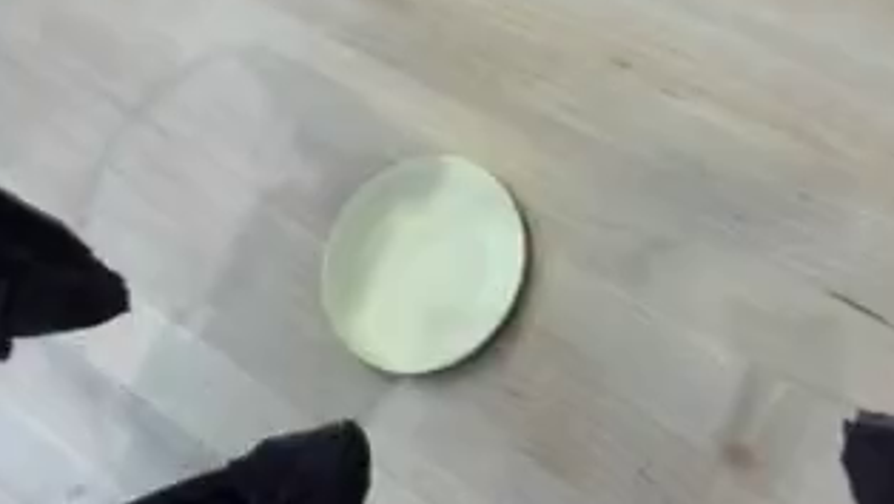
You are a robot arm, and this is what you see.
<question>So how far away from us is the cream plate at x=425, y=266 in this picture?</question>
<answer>0.532 meters</answer>
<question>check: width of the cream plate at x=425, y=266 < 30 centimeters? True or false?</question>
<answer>True</answer>
